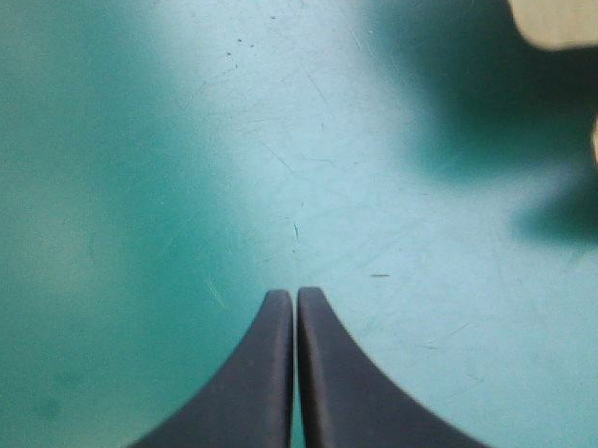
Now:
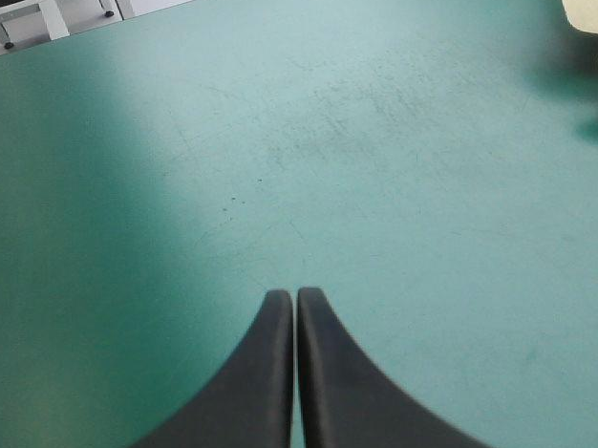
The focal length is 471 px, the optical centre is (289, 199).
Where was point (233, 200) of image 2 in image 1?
[239, 41]
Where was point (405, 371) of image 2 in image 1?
[430, 256]
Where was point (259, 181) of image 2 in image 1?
[272, 18]
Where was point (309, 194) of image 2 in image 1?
[332, 40]
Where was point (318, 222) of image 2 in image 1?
[342, 76]
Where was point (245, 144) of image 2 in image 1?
out of view
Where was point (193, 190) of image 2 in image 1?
[190, 26]
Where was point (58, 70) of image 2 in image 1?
out of view
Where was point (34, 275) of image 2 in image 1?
[6, 118]
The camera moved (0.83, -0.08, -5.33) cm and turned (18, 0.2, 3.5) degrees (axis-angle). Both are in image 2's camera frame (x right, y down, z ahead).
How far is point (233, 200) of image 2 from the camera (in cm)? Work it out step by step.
Same point in image 1: (239, 41)
Lens distortion: small
Corrected for the turn = (239, 41) rotated by (-18, -0.2, -3.5) degrees = (235, 198)
Disparity in x = 235 - 233 = 2 px, too small to triangulate
Estimated depth ≈ 39.8 cm
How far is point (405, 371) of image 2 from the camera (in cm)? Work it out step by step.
Same point in image 1: (430, 256)
Lens distortion: small
Corrected for the turn = (430, 256) rotated by (-18, -0.2, -3.5) degrees = (449, 407)
Disparity in x = 449 - 405 = 44 px
Pixels from centre = 449 - 289 = 160 px
Depth = (focal length × move right - pixels from centre × move ahead) / disparity = (471 × 0.83 - 160 × (-5.33)) / 44 = (390.93 - (-852.8)) / 44 = 1243.73 / 44 = 28.3 cm
